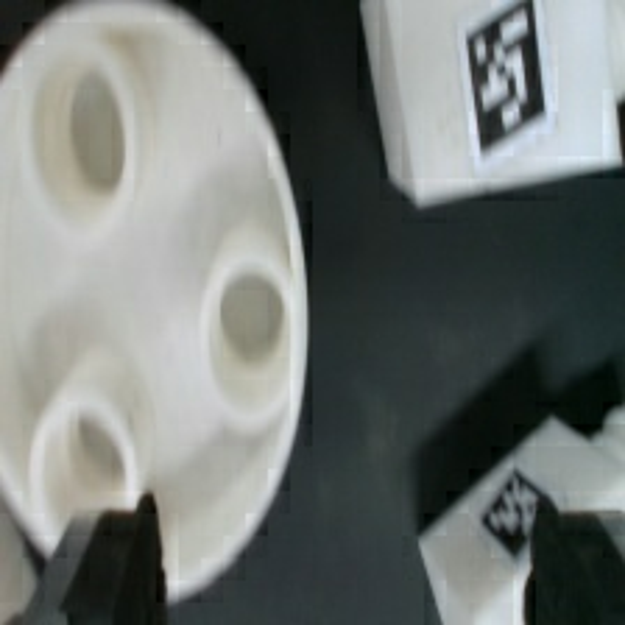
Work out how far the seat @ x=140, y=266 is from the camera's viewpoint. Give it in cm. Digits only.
15.0
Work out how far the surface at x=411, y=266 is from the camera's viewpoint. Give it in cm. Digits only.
17.0
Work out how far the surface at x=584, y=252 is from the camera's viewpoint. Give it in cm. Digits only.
17.5
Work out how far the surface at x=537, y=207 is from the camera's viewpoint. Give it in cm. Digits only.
17.1
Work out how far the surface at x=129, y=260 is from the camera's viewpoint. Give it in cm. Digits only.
14.9
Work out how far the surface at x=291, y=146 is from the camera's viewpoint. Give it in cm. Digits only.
16.0
